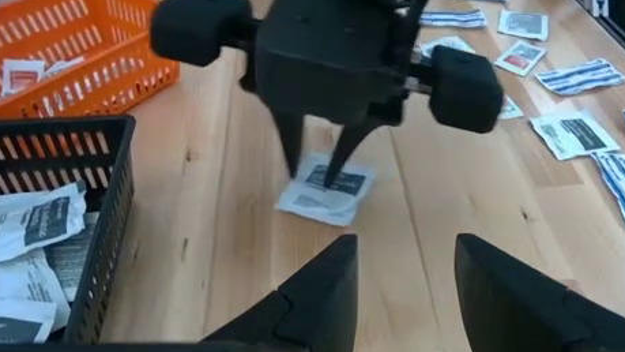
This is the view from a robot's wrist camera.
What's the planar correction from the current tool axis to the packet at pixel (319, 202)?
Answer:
Left 4.3cm; down 5.6cm.
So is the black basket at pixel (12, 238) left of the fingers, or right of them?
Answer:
Left.
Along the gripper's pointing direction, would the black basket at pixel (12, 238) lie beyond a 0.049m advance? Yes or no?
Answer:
Yes.
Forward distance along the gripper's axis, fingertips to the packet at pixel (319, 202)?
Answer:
16.8cm.
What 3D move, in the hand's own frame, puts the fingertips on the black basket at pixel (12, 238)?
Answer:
Left 20.2cm; down 5.4cm; forward 11.2cm.
